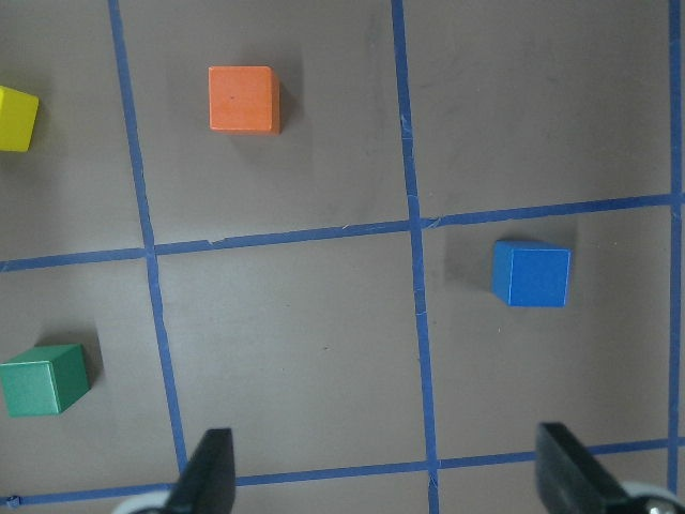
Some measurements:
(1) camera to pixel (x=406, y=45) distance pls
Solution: Its depth is about 17 in.
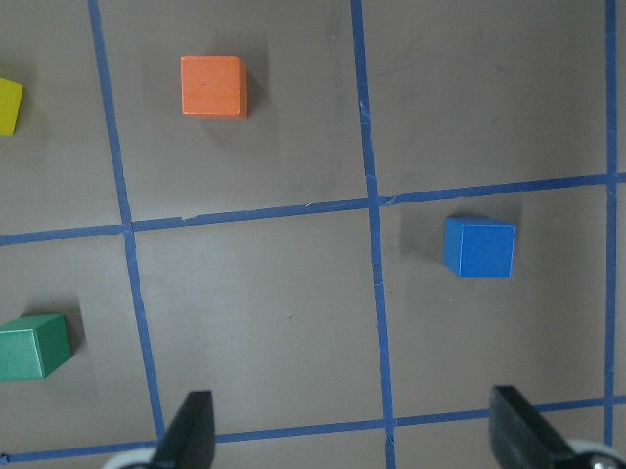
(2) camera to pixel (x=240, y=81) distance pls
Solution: Its depth is about 15 in.
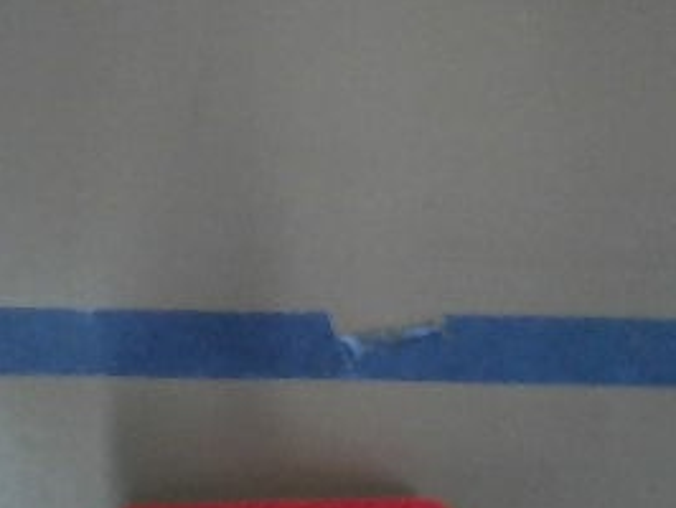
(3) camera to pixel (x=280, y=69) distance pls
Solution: Its depth is about 7 in.
